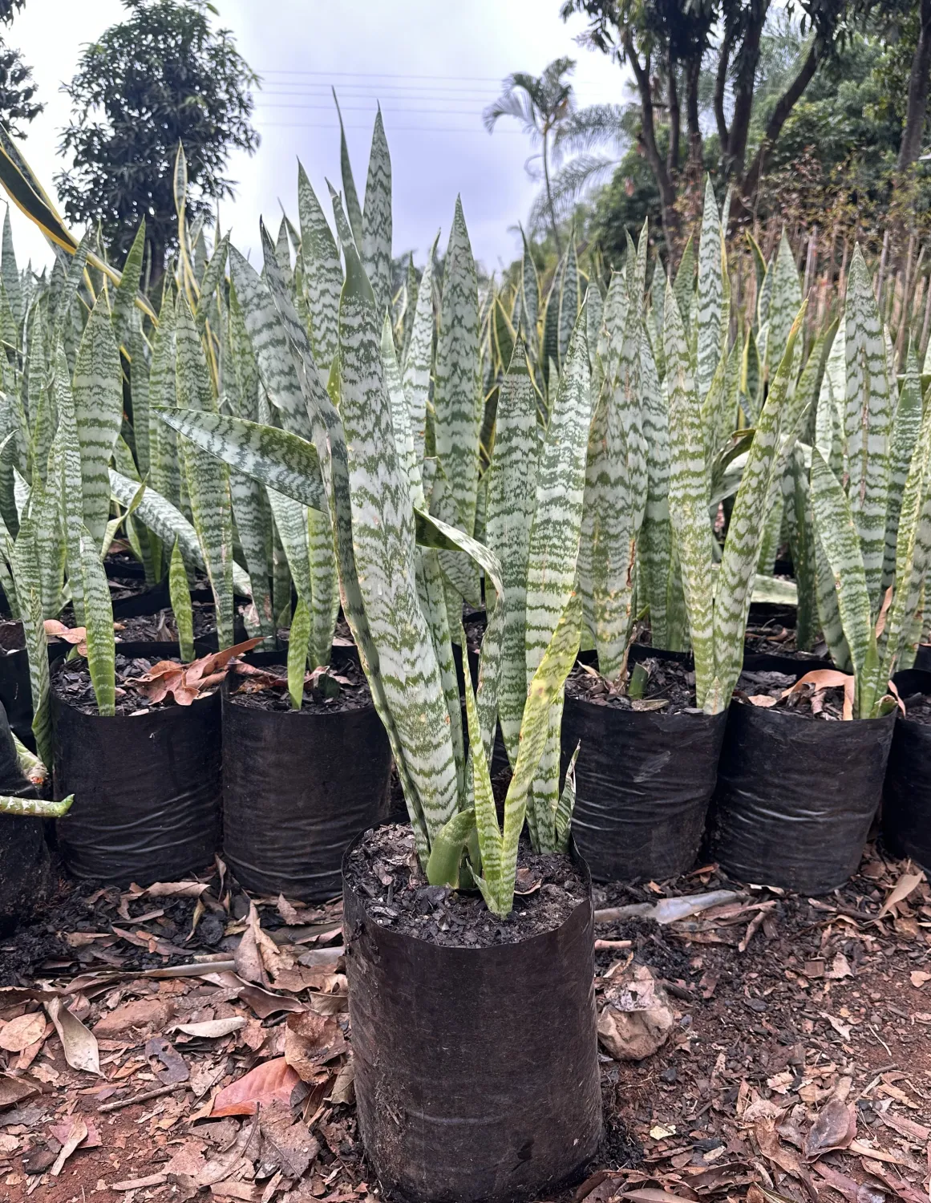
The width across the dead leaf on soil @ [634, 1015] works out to 0.062 meters.
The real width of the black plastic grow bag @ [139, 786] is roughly 0.169 meters.
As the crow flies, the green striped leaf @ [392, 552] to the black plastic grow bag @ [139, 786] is 0.542 meters.
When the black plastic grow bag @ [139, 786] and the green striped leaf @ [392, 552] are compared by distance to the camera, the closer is the green striped leaf.
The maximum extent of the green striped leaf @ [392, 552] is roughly 0.393 meters.
